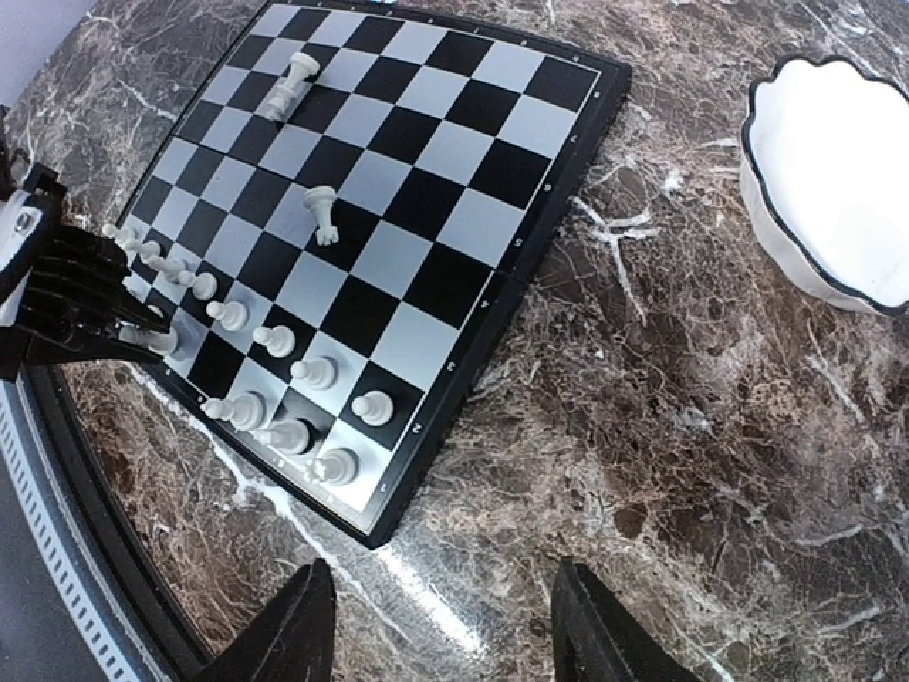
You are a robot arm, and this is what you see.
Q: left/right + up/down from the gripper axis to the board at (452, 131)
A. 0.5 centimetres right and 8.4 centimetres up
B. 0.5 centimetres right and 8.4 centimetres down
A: A
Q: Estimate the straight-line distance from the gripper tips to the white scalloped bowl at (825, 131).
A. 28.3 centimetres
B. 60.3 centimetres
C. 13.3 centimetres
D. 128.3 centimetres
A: A
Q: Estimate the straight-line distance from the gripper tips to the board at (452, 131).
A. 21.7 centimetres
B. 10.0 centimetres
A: A
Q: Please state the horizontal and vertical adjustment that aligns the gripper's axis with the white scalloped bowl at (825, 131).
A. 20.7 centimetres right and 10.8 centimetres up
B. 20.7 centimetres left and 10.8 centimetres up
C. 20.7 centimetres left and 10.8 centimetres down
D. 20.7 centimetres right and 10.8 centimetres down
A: A
